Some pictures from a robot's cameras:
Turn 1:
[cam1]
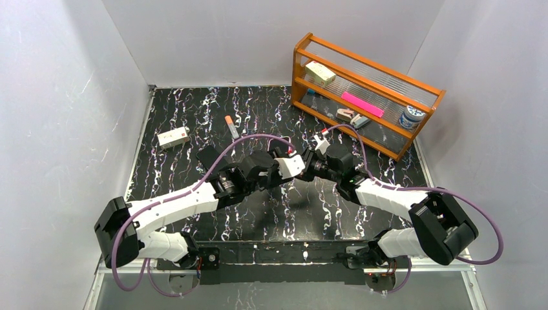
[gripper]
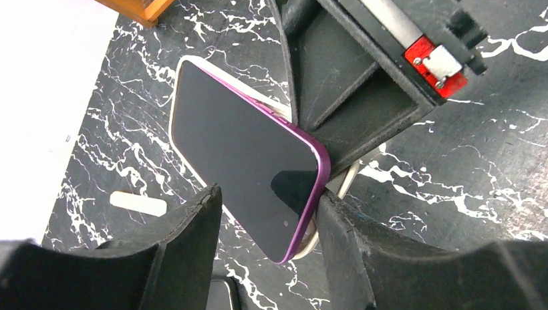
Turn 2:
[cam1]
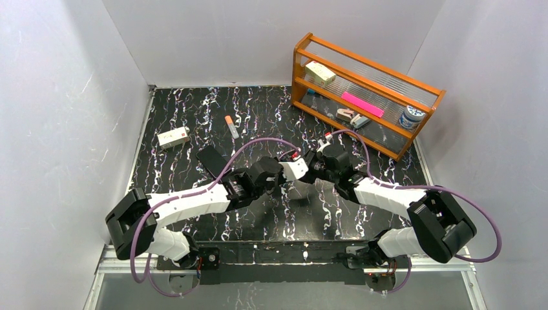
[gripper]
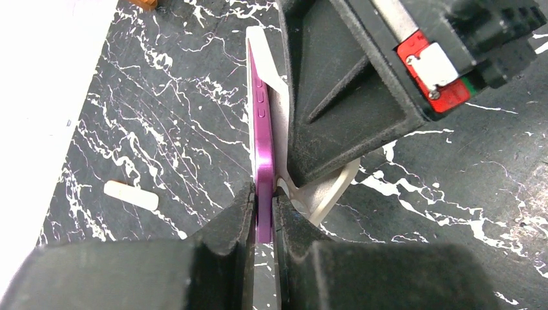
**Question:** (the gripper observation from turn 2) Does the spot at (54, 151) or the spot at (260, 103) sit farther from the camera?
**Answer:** the spot at (54, 151)

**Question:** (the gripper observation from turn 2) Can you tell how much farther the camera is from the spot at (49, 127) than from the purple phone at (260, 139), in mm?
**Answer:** 397 millimeters

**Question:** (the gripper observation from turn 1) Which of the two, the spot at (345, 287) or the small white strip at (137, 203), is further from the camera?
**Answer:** the small white strip at (137, 203)

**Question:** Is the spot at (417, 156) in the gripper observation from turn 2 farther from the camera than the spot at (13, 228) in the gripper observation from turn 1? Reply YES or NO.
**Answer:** NO

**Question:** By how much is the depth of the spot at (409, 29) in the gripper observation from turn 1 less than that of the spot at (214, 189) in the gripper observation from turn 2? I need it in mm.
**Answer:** 248 millimeters

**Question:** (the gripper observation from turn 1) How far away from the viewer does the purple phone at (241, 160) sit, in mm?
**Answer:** 163 millimeters

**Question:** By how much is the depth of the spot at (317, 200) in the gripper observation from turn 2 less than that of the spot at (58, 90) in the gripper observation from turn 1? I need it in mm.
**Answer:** 384 millimeters

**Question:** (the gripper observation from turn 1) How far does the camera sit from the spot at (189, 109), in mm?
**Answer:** 202 millimeters

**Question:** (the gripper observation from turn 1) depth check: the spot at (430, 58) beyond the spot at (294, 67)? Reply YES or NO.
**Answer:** NO

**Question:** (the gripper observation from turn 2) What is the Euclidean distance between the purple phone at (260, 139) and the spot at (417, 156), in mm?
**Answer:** 156 millimeters

